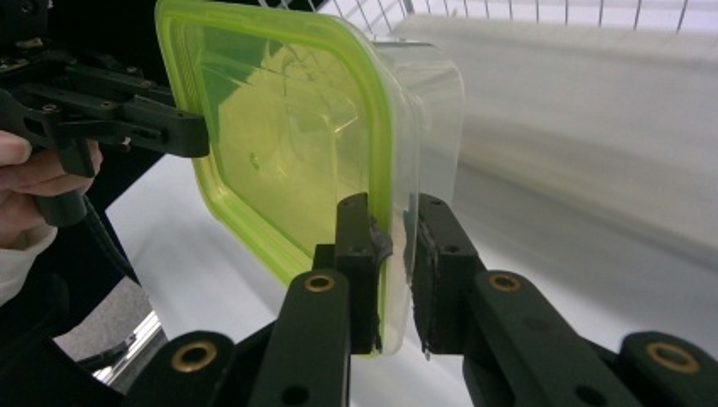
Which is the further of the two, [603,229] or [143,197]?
[143,197]

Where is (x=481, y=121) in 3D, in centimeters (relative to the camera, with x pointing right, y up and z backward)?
(9.8, 6.5, -29.2)

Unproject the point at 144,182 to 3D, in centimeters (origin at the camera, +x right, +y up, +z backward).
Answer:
(-28.2, 2.7, -48.3)

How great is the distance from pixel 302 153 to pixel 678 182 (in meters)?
0.209

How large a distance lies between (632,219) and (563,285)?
5.5 centimetres

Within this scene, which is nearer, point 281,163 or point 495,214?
point 281,163

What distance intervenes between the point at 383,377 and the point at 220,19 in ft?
0.688

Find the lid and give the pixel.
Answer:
[278,128]

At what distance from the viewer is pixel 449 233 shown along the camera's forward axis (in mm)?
82

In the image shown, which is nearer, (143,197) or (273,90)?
(273,90)

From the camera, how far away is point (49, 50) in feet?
0.684

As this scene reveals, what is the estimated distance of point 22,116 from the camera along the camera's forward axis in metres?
0.170

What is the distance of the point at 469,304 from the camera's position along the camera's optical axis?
7.1 cm

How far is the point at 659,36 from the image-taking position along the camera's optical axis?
0.265 m

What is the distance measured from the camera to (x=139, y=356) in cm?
119.2

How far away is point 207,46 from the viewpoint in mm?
176

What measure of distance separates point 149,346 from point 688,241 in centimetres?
139.3

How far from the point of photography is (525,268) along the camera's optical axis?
0.746ft

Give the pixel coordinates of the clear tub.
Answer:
(427,109)
